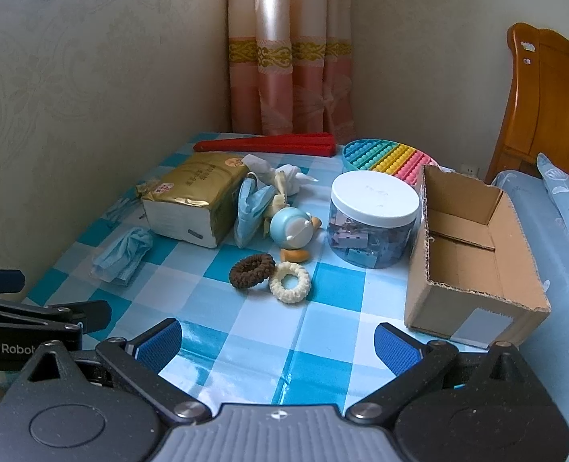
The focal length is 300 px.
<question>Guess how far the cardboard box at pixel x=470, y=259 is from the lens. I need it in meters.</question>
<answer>0.326 m</answer>
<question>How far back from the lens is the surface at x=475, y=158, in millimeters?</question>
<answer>1100 mm</answer>
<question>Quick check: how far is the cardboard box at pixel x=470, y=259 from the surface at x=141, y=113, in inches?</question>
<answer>21.5 in</answer>
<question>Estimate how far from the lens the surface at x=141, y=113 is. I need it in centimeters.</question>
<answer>44.6 cm</answer>
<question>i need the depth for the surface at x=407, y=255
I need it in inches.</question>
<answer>13.2 in</answer>
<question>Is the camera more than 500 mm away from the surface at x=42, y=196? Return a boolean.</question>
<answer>false</answer>
